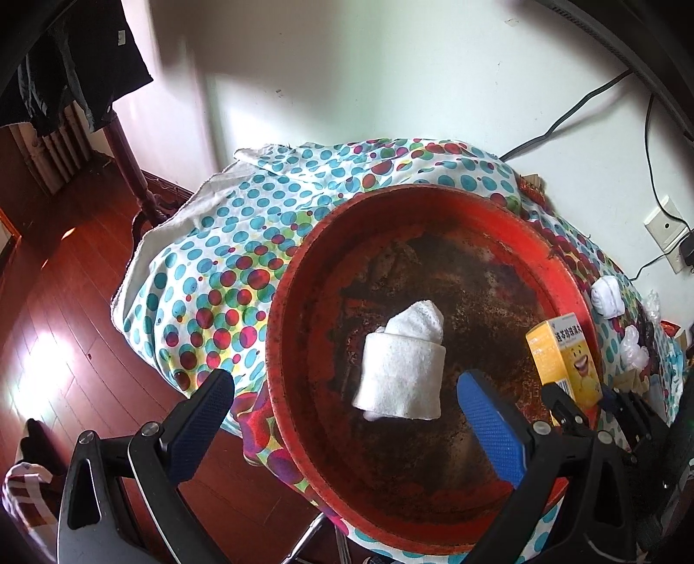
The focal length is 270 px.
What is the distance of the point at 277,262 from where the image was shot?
34.6 centimetres

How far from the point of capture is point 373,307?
0.718 feet

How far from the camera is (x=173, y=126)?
2.056 ft

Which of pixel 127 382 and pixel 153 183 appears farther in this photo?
pixel 153 183

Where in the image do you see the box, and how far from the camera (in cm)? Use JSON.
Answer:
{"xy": [564, 360], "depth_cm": 17.5}

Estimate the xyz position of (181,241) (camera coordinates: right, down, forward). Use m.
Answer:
(-0.265, -0.087, 0.366)

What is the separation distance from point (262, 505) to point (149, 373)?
1.800ft

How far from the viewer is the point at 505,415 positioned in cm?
7.1

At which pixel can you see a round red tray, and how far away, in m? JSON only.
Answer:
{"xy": [295, 269], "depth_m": 0.182}

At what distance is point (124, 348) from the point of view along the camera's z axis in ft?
2.284

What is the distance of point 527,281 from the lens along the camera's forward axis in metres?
0.259

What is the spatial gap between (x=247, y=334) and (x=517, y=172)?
482mm

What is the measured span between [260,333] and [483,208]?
0.297m

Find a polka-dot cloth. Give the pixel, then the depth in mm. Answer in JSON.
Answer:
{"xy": [226, 260], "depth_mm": 335}

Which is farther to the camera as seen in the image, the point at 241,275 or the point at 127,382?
the point at 127,382

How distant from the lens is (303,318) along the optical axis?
0.675ft

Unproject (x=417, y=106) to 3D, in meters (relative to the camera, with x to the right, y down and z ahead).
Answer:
(0.118, -0.310, 0.349)

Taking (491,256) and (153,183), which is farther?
(153,183)

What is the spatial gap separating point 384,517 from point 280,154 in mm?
613

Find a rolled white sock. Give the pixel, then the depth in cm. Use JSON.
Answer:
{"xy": [401, 369], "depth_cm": 15.0}

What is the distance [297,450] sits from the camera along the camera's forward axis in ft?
0.421
